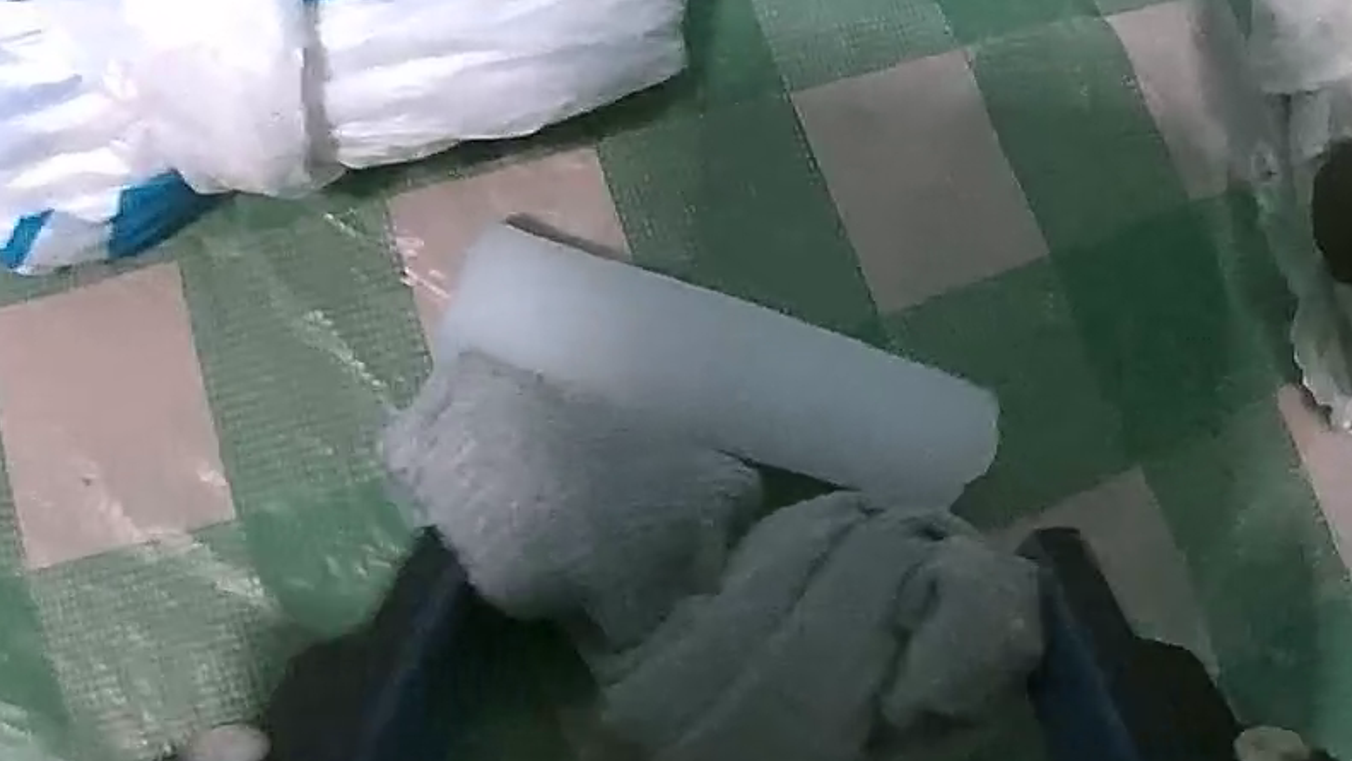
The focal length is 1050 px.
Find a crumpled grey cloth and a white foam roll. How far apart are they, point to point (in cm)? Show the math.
Crumpled grey cloth: at (754, 590), depth: about 10.5 cm
White foam roll: at (737, 368), depth: about 12.3 cm
Gap in the image plane: about 2.2 cm
Depth gap = 12.3 - 10.5 = 1.8 cm
Straight-line distance = sqrt(gap in the image plane^2 + depth gap^2) = sqrt(2.2^2 + 1.8^2) = 2.8 cm
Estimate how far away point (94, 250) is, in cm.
11.6
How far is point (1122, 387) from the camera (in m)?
0.149
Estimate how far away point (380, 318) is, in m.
0.129
